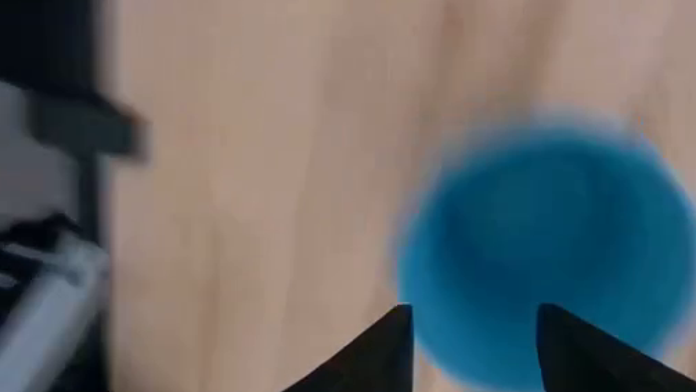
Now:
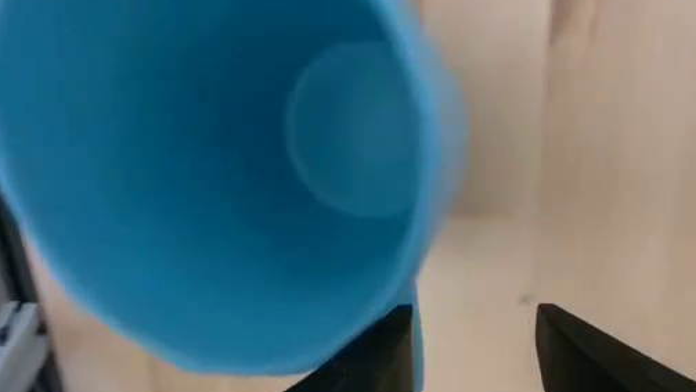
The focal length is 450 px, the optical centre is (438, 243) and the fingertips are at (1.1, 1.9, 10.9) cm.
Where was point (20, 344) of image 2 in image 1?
[92, 286]
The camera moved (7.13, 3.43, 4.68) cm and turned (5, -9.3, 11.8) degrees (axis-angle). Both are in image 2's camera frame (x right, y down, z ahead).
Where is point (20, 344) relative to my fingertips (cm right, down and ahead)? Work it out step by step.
Match in image 1: (92, 286)
Lens distortion: small
Corrected for the turn = (92, 286) rotated by (-5, 9.3, -11.8) degrees = (209, 377)
Shift in x = 209 - 20 = 189 px
Pixels from centre = 209 - 438 = -229 px
Depth = (focal length * move right - pixels from centre * move ahead) / shift = (450 * 7.13 - (-229) * 4.68) / 189 = (3208.5 - (-1071.72)) / 189 = 4280.22 / 189 = 22.6 cm
Right of the camera: about -21.3 cm
Down from the camera: about 5.1 cm
Offset = (right, down, depth) - fingertips = (-21.3, 5.1, 22.6) - (1.1, 1.9, 10.9) = (-22.4, 3.2, 11.7) cm
Between the fingers? no
